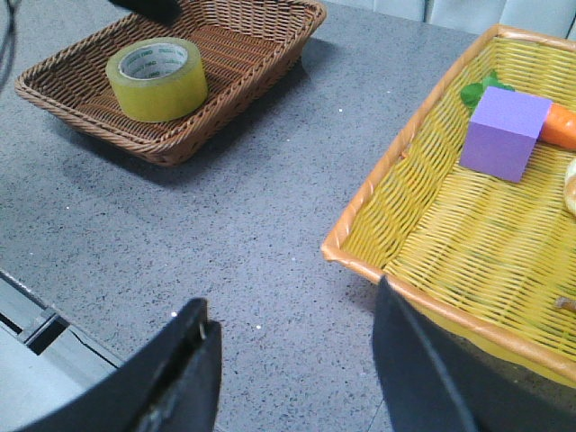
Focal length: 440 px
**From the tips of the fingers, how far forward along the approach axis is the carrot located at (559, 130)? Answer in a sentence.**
Measured along the approach axis, the fingertips are short of the carrot located at (559, 130) by 34.9 cm.

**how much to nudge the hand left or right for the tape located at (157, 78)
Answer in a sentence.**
The arm's lateral step to align the jaws with the tape located at (157, 78) is 14.9 cm left.

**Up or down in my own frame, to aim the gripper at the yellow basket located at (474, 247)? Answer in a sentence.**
In the gripper's own frame, pointing straight at the yellow basket located at (474, 247) requires the gripper to move down.

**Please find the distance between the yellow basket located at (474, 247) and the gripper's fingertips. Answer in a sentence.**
From the end effector fingertips to the yellow basket located at (474, 247) it is 31.7 cm.

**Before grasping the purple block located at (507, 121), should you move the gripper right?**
yes

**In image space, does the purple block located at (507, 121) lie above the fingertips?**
Yes.

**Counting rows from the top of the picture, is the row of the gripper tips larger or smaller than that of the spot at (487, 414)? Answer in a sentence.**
The row number is smaller for the gripper tips.

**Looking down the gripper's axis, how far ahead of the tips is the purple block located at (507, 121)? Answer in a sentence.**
The along-axis distance from the fingertips to the purple block located at (507, 121) works out to 31.4 cm.

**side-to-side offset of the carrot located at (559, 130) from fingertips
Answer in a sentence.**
The left/right gap between the gripper fingers and the carrot located at (559, 130) measures 26.8 cm right.

